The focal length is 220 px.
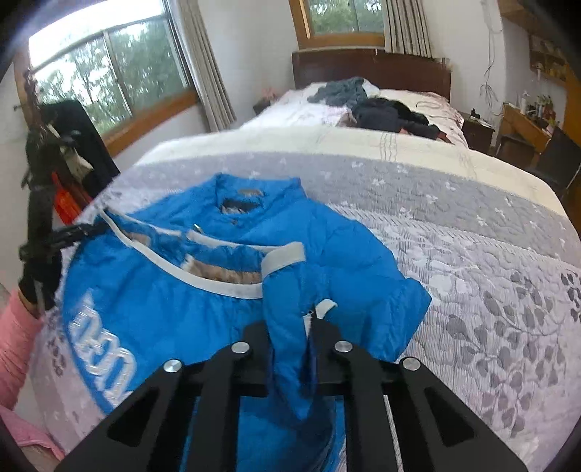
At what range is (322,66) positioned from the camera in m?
1.917

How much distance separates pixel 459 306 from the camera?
170mm

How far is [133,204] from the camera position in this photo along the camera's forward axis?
1.438 feet

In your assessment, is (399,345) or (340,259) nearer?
(399,345)

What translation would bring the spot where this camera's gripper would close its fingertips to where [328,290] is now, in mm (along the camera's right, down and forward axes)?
(29, -1, 48)

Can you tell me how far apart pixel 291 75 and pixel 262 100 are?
1.693 ft

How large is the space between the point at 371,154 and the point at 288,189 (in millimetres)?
190

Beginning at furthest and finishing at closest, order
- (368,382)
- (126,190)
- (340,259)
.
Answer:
(126,190)
(340,259)
(368,382)

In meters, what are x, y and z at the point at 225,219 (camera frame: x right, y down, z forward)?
(-0.090, -0.039, 0.298)

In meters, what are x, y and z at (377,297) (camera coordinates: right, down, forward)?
(0.066, 0.038, 0.158)

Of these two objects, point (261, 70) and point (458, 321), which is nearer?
point (458, 321)

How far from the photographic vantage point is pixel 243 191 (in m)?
0.339

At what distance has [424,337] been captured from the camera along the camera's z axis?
164 mm

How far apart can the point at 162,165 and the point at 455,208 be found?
72.9 cm

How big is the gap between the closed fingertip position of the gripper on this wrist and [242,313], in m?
0.065

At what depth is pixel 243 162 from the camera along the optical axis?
0.432m

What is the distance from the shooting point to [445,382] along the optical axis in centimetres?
13.1

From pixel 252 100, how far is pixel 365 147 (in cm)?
265.1

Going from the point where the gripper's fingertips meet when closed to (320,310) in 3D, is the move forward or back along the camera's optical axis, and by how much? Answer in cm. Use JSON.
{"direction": "forward", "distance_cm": 3.1}

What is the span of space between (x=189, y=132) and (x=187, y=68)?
701 millimetres

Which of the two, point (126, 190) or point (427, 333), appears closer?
point (427, 333)

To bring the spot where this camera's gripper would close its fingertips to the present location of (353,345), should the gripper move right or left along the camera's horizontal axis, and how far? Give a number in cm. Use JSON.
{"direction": "right", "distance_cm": 2.3}

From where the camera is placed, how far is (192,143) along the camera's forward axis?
642mm

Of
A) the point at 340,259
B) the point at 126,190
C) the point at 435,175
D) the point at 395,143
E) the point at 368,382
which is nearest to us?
the point at 368,382

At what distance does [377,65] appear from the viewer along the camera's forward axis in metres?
1.608

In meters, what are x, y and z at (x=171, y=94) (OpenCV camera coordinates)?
(-1.123, -1.449, 1.521)

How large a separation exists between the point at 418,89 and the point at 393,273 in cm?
245.1
